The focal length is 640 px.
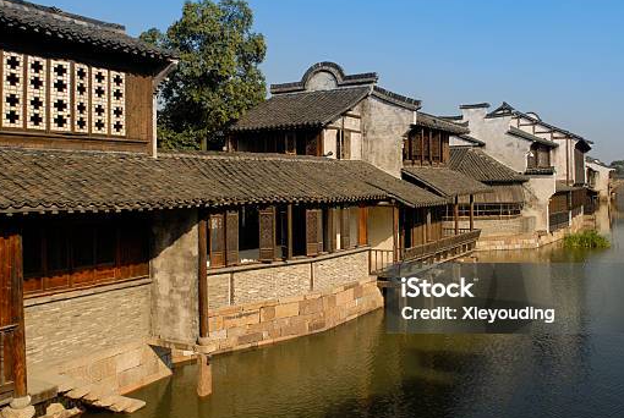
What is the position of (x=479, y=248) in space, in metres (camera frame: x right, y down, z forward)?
(10.43, 2.48, 39.67)

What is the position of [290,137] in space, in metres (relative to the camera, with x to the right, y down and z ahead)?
(-0.90, -3.02, 26.95)

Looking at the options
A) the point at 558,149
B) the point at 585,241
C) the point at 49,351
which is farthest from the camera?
the point at 558,149

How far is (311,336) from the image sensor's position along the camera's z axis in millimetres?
19512

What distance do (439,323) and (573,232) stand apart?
3016cm

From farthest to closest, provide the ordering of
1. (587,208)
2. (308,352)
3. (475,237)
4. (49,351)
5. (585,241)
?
(587,208), (585,241), (475,237), (308,352), (49,351)

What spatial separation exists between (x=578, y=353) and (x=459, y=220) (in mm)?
23413

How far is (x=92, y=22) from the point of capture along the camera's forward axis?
15655mm

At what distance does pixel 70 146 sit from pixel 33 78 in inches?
62.2

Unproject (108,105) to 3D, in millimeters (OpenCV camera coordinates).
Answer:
(-4735, -2403, 14908)

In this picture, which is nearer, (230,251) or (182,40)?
(230,251)

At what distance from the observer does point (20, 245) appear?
34.8ft

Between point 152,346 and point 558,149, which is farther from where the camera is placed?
point 558,149

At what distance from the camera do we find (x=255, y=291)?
17826 mm

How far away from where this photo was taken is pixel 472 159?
43.7 m

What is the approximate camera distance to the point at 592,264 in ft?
111

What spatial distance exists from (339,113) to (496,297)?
32.4 ft

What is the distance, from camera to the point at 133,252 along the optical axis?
14837 millimetres

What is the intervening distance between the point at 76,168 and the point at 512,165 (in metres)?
36.2

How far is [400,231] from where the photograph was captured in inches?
1039

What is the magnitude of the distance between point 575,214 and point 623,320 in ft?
115

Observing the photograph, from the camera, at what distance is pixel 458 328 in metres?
21.3
